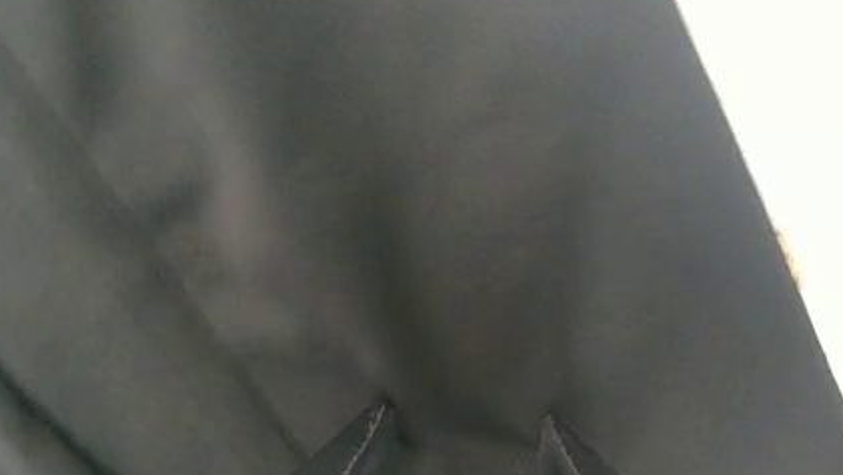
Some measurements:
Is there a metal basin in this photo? No, there is no metal basin in view.
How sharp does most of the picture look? Soft and blurry
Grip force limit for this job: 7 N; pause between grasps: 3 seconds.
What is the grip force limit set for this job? 7 N
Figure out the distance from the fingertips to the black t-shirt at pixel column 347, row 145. roughly 5.6 centimetres
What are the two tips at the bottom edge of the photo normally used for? They are normally used for gripping and holding objects.
